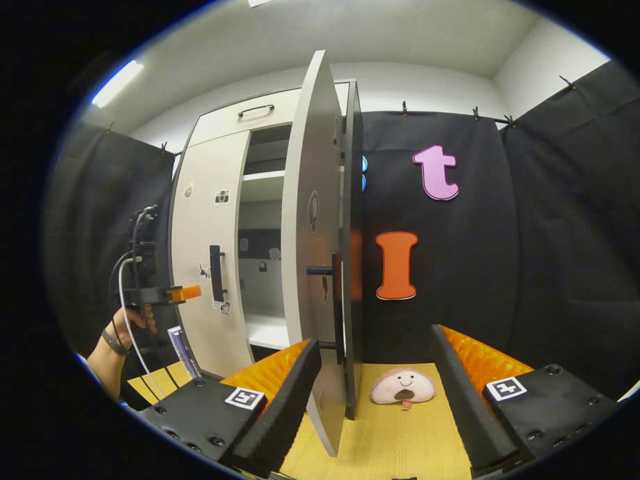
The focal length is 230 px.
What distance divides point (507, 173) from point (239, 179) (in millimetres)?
1015

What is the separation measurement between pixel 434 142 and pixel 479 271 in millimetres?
652

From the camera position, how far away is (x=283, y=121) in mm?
464

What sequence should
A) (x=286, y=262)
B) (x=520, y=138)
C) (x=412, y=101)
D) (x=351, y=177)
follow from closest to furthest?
(x=286, y=262), (x=351, y=177), (x=520, y=138), (x=412, y=101)

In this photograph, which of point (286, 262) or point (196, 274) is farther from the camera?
point (196, 274)

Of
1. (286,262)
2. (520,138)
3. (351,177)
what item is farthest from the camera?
(520,138)

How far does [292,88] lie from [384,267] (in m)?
0.769

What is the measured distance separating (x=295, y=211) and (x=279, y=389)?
0.522 feet

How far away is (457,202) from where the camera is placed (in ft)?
2.457

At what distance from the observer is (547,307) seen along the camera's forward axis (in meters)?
0.449

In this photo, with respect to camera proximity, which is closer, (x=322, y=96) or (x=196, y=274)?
(x=322, y=96)

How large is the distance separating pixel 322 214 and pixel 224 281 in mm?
328

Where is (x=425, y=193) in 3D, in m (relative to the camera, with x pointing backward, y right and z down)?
(-0.789, 0.410, -0.214)

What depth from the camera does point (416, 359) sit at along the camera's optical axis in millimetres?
762

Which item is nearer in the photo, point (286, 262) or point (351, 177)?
point (286, 262)

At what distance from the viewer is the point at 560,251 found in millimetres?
427

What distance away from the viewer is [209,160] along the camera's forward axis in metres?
0.509

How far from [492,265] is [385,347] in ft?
1.946

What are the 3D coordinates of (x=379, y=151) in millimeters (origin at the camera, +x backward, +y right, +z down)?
(-840, 233, -423)

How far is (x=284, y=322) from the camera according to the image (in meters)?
0.628

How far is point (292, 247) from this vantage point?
200 millimetres

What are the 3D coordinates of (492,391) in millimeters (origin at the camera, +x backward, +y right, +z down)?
(-46, 60, 67)

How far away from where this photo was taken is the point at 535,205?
556 millimetres
